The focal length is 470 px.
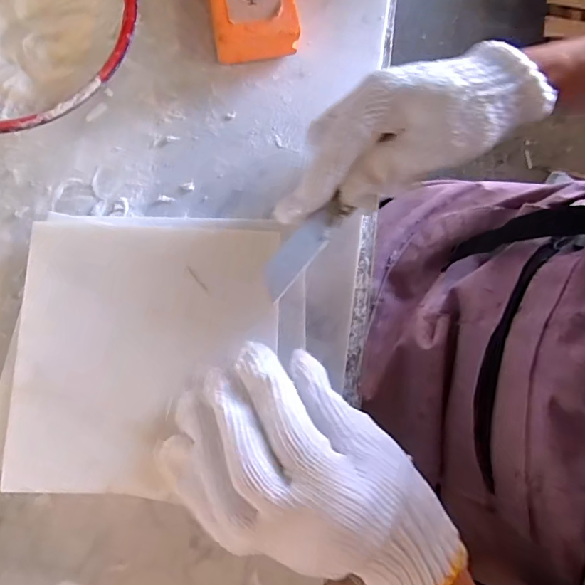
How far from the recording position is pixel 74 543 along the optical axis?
0.30 m

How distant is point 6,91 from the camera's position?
0.27m

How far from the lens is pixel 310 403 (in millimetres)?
267

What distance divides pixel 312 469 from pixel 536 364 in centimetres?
15.7

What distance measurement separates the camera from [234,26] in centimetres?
29.8

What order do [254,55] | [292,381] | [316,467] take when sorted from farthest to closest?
[254,55] → [292,381] → [316,467]

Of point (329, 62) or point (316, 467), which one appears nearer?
point (316, 467)

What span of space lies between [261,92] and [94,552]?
0.32 meters

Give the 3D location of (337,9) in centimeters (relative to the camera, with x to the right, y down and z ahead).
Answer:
(3.5, -22.0, 34.0)

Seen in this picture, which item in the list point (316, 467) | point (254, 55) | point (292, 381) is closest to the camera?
point (316, 467)

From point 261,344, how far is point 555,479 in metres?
0.18

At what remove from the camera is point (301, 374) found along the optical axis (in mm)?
268

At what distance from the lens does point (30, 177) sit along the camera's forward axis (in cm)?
29.9

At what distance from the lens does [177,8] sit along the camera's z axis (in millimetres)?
320

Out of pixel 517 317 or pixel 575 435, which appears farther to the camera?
pixel 517 317

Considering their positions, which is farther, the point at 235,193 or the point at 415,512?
the point at 235,193

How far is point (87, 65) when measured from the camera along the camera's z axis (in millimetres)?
276

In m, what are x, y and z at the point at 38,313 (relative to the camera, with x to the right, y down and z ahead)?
(-0.151, 0.011, 0.269)

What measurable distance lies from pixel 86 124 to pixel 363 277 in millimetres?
226

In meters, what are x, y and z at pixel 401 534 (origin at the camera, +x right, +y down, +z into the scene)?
(0.052, 0.117, 0.263)

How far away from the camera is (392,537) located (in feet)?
0.85

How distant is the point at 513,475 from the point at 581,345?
90 mm

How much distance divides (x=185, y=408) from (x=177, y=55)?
24.6 centimetres
